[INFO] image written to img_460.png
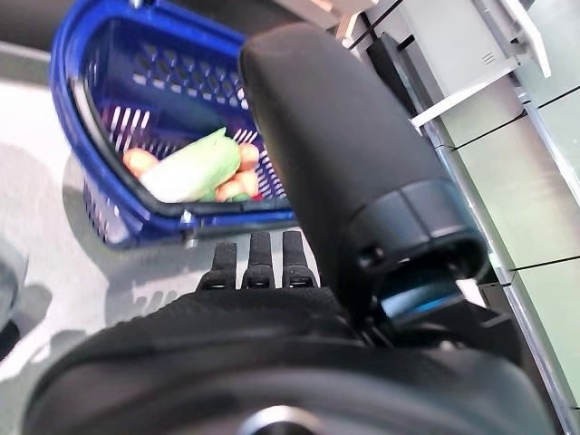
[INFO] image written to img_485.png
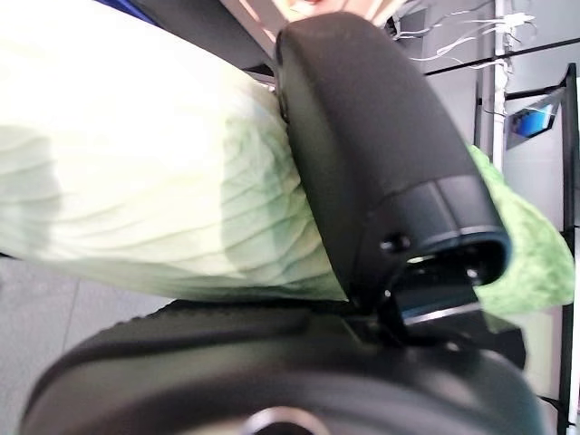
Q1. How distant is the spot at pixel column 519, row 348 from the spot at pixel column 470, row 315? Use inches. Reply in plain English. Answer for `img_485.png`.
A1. The vector from the spot at pixel column 470, row 315 to the spot at pixel column 519, row 348 has a length of 0.4 inches.

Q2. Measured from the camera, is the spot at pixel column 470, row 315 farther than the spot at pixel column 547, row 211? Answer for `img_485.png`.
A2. no

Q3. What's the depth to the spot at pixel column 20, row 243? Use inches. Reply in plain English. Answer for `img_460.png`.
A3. The spot at pixel column 20, row 243 sits 16.0 inches from the camera.

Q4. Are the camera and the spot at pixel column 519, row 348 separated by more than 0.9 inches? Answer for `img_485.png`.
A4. yes

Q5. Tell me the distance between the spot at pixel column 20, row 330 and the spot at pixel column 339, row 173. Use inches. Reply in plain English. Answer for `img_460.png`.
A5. The spot at pixel column 339, row 173 lies at a distance from the spot at pixel column 20, row 330 of about 20.9 inches.

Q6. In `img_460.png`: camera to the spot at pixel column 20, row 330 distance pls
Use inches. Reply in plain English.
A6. Along the camera's viewing axis, the spot at pixel column 20, row 330 is 14.9 inches out.

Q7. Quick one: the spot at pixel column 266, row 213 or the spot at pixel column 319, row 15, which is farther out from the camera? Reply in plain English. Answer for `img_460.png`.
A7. Between the spot at pixel column 266, row 213 and the spot at pixel column 319, row 15, the one that lies farther from the camera is the spot at pixel column 319, row 15.

